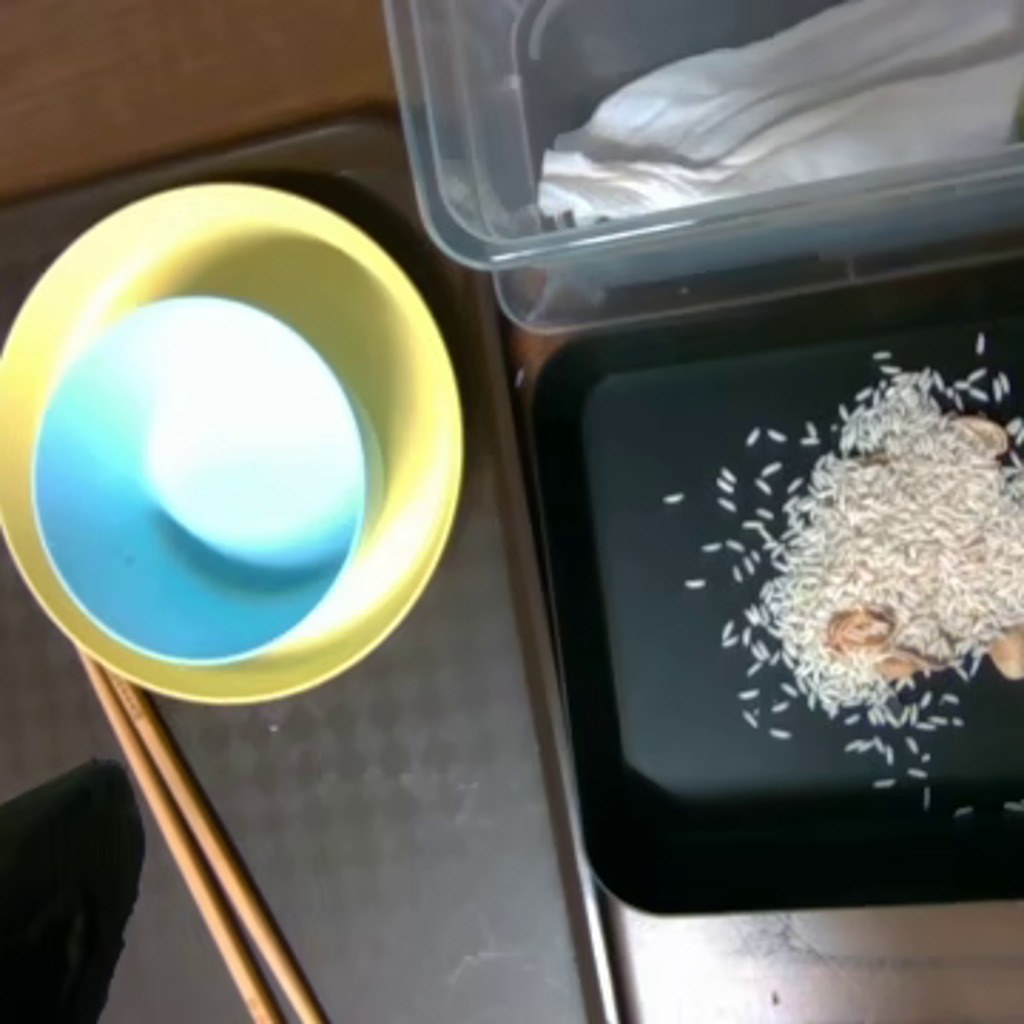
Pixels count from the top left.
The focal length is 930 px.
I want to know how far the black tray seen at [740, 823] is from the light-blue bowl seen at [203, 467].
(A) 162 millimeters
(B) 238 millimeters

B

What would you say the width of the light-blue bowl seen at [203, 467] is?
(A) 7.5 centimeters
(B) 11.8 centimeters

B

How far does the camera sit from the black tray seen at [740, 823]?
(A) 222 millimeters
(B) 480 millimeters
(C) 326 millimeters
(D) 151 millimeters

C

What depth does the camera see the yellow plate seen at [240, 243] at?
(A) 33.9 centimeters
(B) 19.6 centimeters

A

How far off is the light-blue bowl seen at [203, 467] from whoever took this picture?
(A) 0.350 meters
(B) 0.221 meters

A

